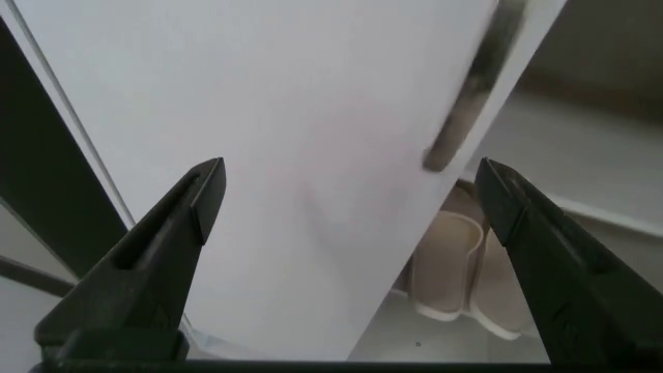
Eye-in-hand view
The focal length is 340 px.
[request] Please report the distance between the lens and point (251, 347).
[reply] Around 552 mm
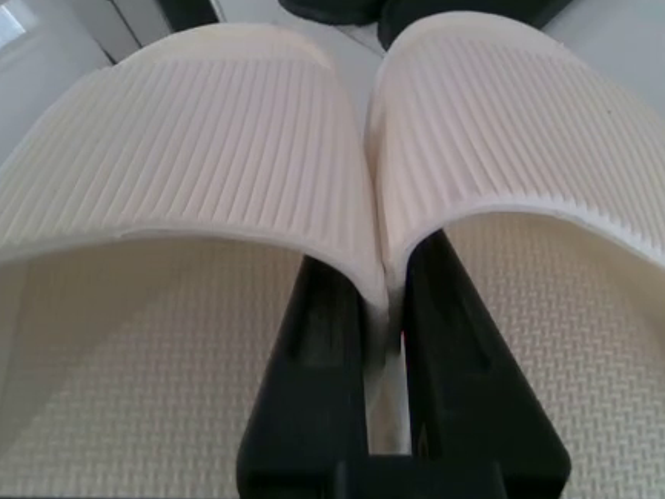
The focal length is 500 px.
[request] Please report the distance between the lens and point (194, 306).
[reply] Around 154 mm
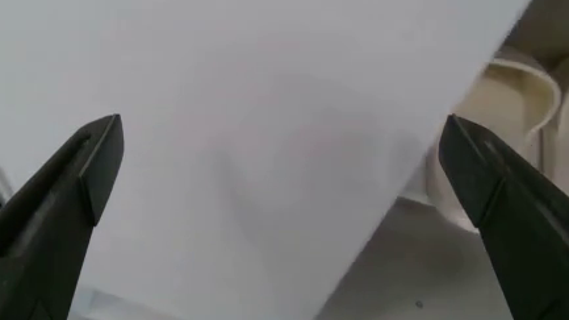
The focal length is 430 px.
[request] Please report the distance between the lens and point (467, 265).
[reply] Around 623 mm
